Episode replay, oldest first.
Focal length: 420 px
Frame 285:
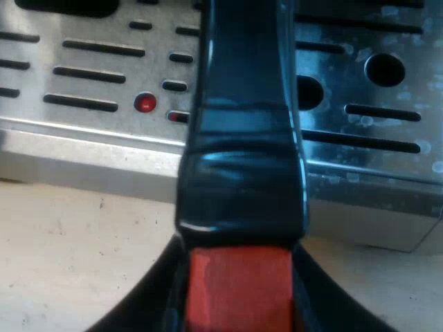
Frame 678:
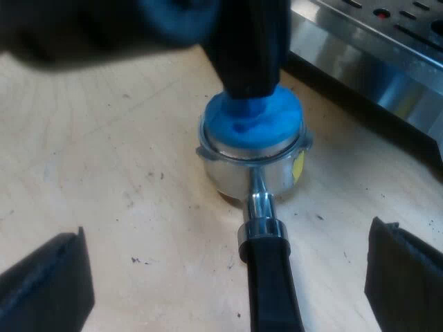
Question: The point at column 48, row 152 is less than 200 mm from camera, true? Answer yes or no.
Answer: no

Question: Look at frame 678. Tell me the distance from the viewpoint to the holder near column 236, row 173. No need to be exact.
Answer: approx. 219 mm

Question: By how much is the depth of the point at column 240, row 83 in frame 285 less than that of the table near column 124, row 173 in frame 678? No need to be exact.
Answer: 160 mm

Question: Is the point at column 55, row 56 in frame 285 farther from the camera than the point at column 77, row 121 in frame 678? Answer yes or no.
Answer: no

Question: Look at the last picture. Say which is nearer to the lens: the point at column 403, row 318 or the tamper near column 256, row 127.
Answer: the point at column 403, row 318

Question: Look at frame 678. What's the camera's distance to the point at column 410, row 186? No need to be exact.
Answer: approx. 254 mm

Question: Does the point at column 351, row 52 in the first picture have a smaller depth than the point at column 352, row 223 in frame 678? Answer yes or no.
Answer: yes

